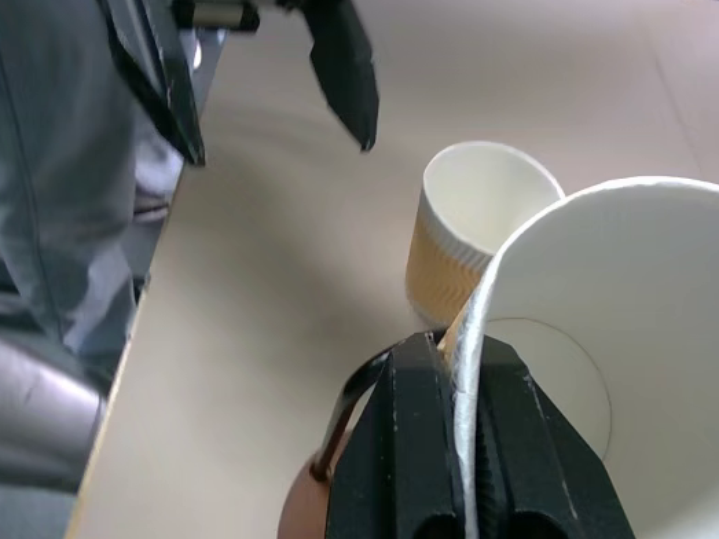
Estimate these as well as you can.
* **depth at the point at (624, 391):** 13.6 cm
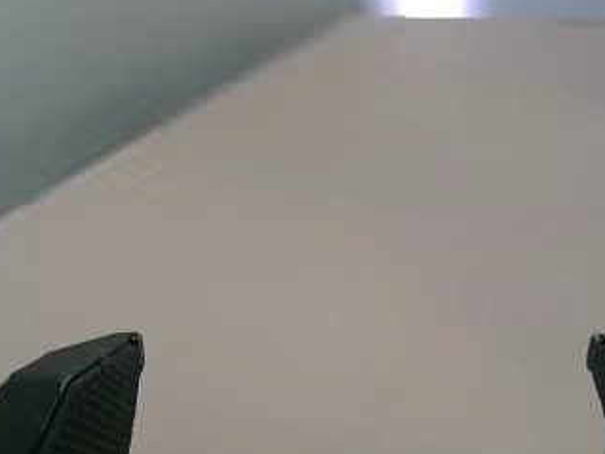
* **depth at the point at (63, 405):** 7.1 cm
